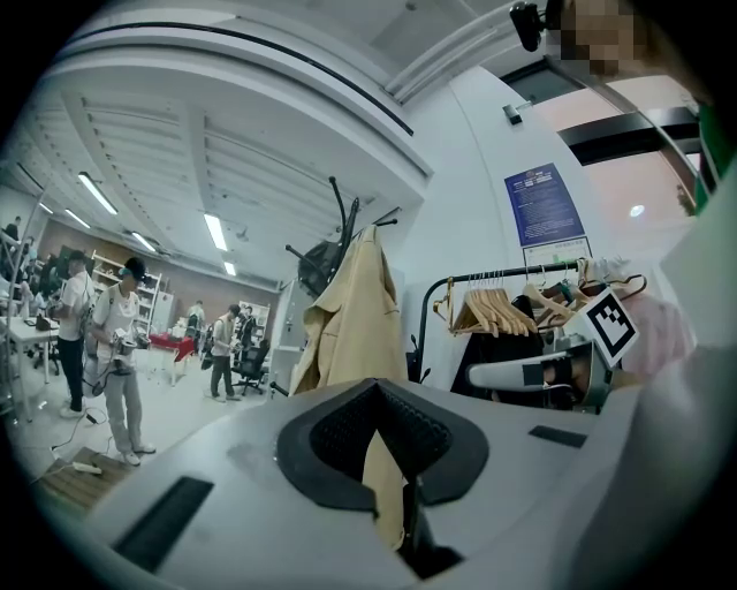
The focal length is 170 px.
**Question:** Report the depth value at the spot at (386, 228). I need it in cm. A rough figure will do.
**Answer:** 159 cm

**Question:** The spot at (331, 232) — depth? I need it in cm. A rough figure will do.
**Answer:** 239 cm

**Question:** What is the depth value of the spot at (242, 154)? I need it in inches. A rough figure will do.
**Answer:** 44 in

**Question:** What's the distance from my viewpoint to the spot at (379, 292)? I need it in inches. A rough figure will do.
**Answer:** 13 in

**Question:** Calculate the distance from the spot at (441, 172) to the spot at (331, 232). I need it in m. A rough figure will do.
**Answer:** 1.67 m

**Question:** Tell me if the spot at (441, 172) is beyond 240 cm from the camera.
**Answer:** No

